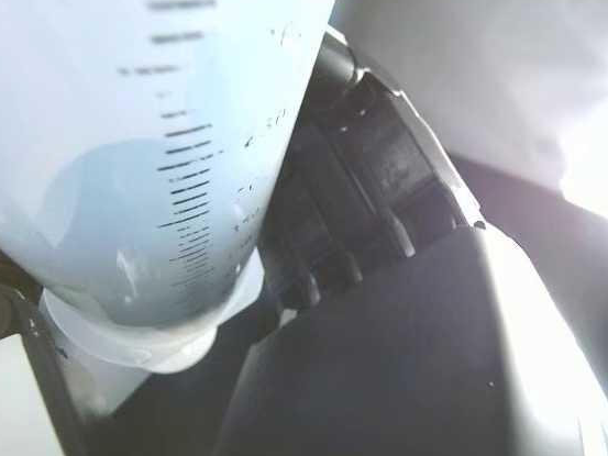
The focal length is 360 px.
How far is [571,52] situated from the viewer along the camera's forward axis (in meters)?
0.290

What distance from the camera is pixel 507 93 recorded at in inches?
13.56

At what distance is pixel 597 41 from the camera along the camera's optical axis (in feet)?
0.900

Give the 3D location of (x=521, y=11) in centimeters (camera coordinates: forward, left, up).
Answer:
(28.3, -18.3, 18.3)

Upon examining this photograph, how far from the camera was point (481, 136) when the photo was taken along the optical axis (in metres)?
0.390

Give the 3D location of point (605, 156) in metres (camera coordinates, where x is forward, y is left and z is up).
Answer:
(0.333, -0.302, 0.072)

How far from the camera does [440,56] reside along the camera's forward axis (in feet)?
1.152

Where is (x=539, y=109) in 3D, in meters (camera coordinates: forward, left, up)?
(0.338, -0.235, 0.119)

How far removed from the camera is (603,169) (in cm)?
34.0

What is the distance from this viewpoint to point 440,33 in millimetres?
333

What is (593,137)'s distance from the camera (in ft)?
1.078

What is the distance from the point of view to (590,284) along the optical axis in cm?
40.0
